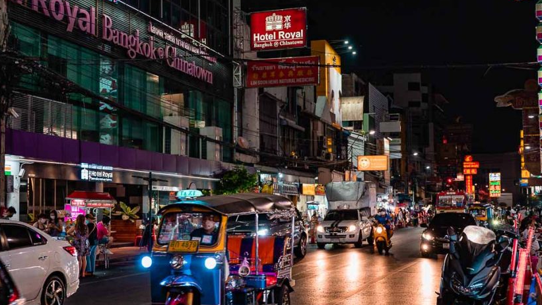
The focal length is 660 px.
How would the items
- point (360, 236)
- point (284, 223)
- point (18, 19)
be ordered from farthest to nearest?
point (360, 236) > point (18, 19) > point (284, 223)

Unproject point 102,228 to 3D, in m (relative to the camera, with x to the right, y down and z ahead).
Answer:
(-5.24, 2.35, 20.30)

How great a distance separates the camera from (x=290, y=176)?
52033mm

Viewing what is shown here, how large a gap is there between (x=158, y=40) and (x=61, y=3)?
26.4 feet

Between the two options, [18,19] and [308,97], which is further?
[308,97]

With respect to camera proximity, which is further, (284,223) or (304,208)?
(304,208)

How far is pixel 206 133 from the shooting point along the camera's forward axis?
126 feet

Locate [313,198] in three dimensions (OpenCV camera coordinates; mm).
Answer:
(3752, 4079, 58468)

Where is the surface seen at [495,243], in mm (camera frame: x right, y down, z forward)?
(2916, 1189, 8599)

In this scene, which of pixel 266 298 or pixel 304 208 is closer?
pixel 266 298

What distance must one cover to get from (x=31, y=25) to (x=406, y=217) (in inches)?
2027

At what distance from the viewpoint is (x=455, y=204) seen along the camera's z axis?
1725 inches

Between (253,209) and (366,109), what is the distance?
231ft

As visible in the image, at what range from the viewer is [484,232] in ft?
28.0

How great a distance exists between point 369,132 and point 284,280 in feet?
211

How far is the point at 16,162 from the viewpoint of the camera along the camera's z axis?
2441 centimetres

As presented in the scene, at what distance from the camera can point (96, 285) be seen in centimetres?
1657

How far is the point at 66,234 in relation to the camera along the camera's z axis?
19357 millimetres

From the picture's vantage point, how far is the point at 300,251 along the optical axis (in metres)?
24.9

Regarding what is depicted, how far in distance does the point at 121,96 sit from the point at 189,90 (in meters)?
6.86

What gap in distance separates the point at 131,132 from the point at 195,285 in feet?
80.7

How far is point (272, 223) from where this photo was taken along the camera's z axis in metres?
12.3

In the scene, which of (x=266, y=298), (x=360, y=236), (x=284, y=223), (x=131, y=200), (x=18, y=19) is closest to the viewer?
(x=266, y=298)
